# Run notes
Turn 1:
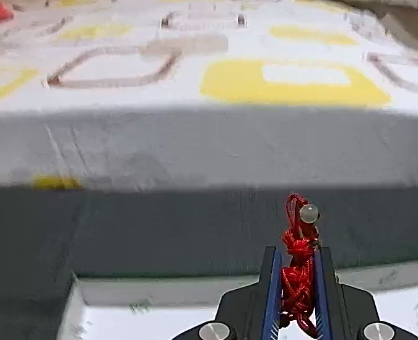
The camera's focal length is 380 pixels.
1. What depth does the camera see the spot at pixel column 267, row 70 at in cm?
Approximately 56.8 cm.
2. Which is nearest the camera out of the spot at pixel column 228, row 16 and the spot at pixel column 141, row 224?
The spot at pixel column 141, row 224.
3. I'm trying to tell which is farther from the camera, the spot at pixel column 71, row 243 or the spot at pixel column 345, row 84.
The spot at pixel column 345, row 84.
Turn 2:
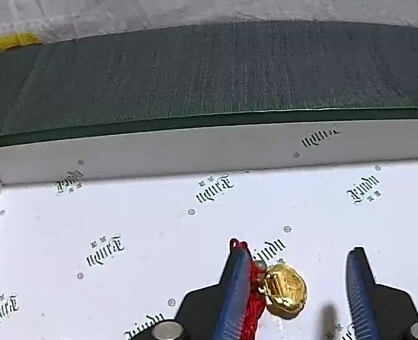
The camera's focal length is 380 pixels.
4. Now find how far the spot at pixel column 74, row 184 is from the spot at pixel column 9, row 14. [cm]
Approximately 27.7 cm.
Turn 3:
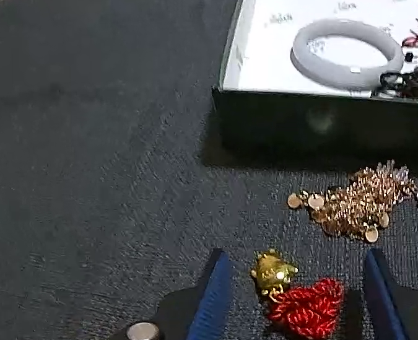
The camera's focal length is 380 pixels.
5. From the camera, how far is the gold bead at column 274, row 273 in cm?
Approximately 12.7 cm.
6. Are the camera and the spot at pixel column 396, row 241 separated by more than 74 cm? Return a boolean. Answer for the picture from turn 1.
False
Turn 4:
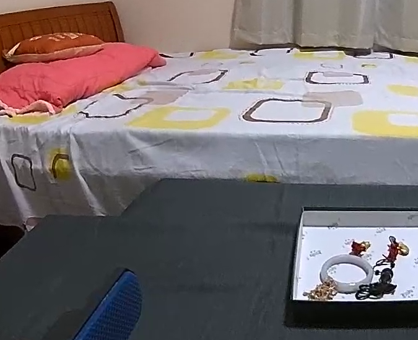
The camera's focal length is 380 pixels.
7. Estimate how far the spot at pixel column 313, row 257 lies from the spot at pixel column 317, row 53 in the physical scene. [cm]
Approximately 160.3 cm.
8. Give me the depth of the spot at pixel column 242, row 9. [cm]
Approximately 204.6 cm.
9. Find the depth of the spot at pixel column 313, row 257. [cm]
Approximately 51.1 cm.
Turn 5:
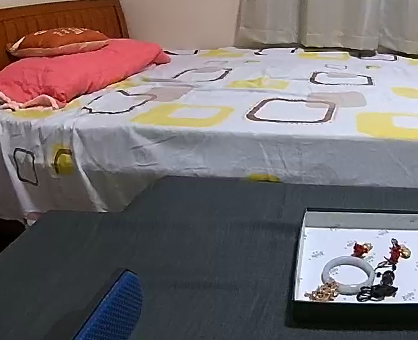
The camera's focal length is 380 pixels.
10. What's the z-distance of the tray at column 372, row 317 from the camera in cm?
Approximately 37.8 cm.
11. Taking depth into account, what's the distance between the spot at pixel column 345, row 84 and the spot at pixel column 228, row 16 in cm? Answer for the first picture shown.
Approximately 67.7 cm.
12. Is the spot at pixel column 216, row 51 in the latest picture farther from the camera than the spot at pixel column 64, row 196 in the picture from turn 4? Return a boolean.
True
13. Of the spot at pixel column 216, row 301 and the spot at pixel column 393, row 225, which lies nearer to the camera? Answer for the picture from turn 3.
The spot at pixel column 216, row 301.
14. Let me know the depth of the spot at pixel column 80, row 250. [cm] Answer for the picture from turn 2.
Approximately 16.8 cm.
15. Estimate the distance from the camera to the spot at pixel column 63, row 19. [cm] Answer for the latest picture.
Approximately 186.0 cm.
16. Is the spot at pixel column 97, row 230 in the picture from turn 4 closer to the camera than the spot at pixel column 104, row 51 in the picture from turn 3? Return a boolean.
False
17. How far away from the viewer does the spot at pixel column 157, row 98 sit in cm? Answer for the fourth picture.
Approximately 121.1 cm.
